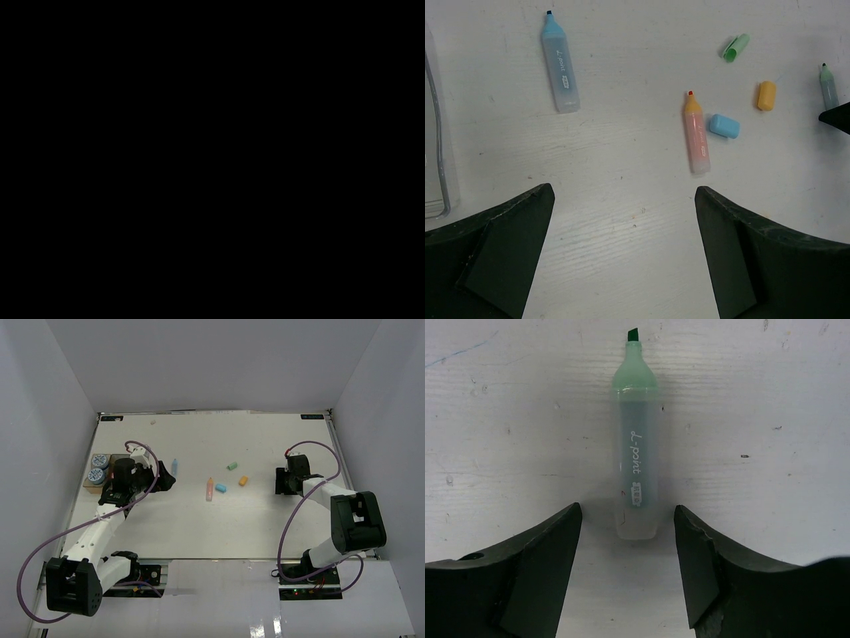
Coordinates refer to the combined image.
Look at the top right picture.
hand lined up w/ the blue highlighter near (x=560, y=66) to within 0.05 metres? No
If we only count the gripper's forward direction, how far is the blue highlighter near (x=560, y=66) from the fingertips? Something like 0.153 metres.
